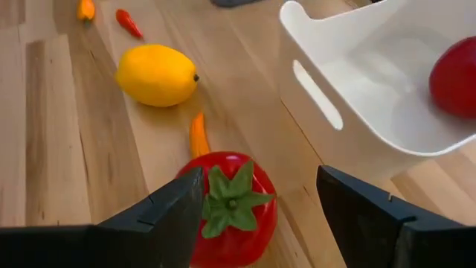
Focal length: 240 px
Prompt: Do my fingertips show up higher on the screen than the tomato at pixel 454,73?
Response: no

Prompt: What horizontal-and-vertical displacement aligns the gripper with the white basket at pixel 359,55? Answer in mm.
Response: right by 112 mm / up by 45 mm

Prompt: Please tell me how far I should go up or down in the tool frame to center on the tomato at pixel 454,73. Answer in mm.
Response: up by 36 mm

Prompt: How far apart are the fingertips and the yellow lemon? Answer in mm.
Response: roughly 135 mm

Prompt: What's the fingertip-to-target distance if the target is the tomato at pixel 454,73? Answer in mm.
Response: roughly 179 mm

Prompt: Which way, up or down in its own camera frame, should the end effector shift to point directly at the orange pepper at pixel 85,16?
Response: up

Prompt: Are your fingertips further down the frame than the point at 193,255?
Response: no

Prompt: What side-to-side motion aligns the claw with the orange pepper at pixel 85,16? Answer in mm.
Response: left by 197 mm

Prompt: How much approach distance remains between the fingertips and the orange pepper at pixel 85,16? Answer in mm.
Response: roughly 217 mm

